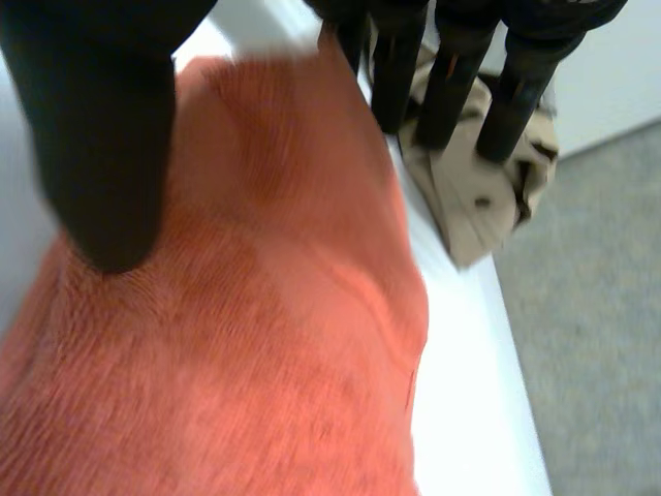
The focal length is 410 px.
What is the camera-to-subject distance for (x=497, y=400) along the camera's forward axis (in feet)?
1.552

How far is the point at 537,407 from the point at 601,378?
0.101m

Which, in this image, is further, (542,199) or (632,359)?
(542,199)

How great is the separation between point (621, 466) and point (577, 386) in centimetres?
10.9

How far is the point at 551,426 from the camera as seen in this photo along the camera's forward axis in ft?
1.976

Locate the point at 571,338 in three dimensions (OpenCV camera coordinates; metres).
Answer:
(0.393, 0.151, 0.647)

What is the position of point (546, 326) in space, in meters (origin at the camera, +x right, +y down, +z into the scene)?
(0.370, 0.137, 0.681)

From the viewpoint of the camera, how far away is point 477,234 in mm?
456

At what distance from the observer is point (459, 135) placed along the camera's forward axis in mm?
385

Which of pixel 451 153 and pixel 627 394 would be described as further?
pixel 627 394

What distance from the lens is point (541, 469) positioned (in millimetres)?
557

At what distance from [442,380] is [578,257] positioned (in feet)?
1.660

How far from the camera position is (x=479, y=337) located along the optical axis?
1.646ft

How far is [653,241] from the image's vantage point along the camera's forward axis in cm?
65.1

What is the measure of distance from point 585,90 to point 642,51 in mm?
99

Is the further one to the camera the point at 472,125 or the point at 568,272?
the point at 568,272

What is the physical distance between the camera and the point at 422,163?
44.9 centimetres

